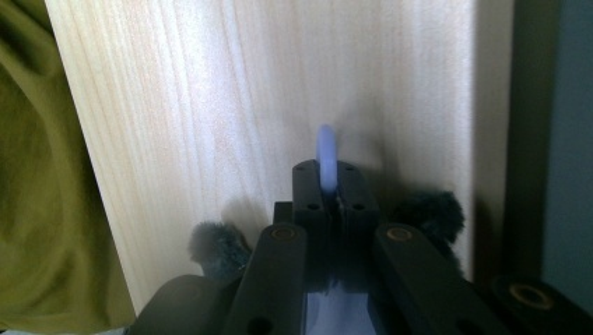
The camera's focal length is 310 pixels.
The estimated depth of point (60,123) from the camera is 7 in.
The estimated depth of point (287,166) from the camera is 4 in.
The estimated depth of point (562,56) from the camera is 3 in.
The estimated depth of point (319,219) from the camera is 3 in.
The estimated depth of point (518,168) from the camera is 4 in.
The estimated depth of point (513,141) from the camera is 3 in.
